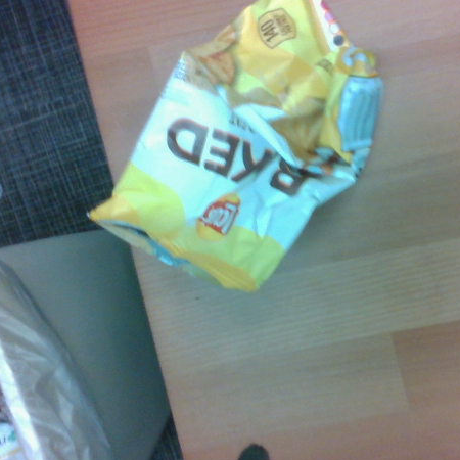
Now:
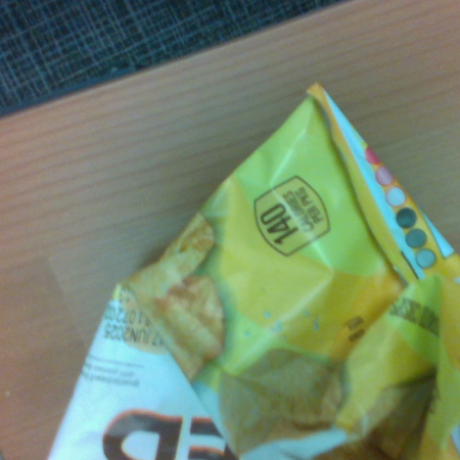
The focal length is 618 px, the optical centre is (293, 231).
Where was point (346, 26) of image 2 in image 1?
out of view
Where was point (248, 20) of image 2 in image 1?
hidden
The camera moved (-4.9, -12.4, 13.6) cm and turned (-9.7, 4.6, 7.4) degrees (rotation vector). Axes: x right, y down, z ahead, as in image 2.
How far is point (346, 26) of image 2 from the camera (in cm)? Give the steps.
Match in image 1: out of view, so can't triangulate
Estimated depth ≈ 16.4 cm
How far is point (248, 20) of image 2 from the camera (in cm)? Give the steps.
Match in image 1: hidden, so can't triangulate
Estimated depth ≈ 60.1 cm
